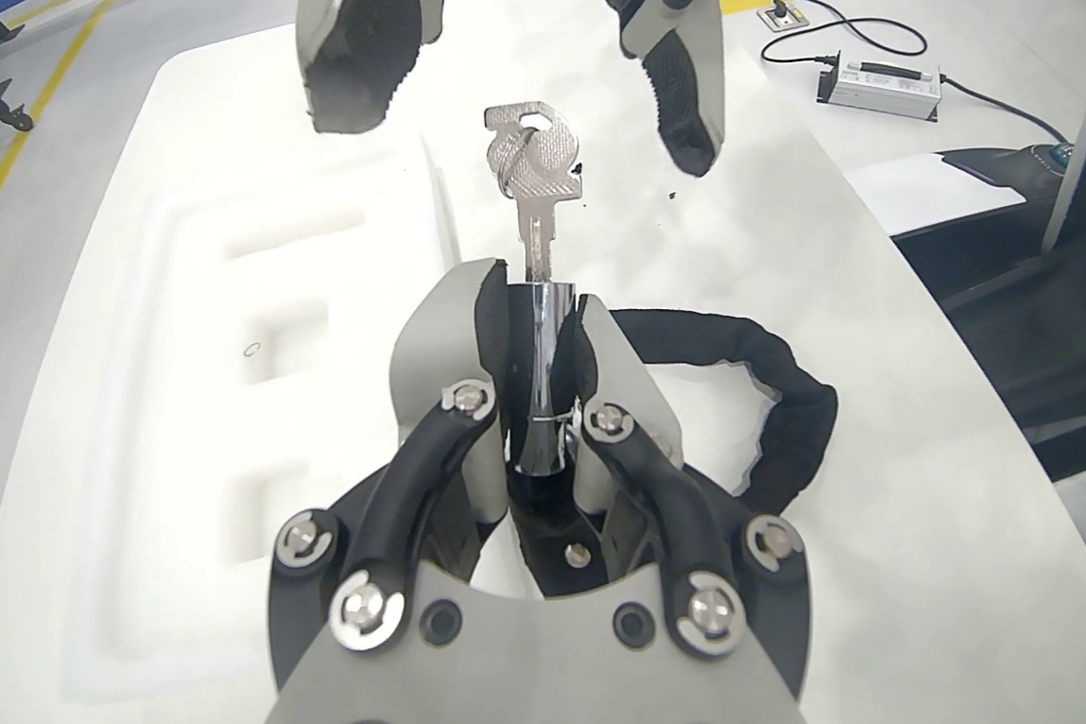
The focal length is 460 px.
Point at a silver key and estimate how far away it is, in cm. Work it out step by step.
Pixel: (531, 163)
Edges: (528, 102), (545, 281)
Size in the image = √((545 - 528)² + (281 - 102)²) = 180 px
True size ≈ 4.5 cm
Depth = focal length × true size / size in the image = 460 × 4.5 / 180 = 11.5 cm
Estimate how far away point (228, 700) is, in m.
0.193
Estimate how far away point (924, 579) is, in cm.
19.4
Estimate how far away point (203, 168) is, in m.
0.386
